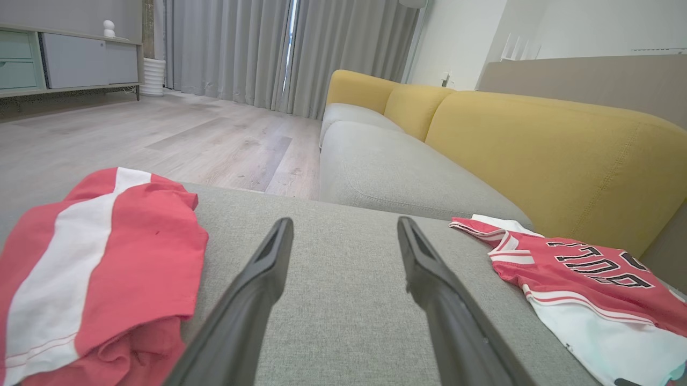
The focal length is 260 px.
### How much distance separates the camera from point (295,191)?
roughly 1.3 metres

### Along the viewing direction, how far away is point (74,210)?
roughly 0.2 metres

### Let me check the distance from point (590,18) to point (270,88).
roughly 3.1 metres

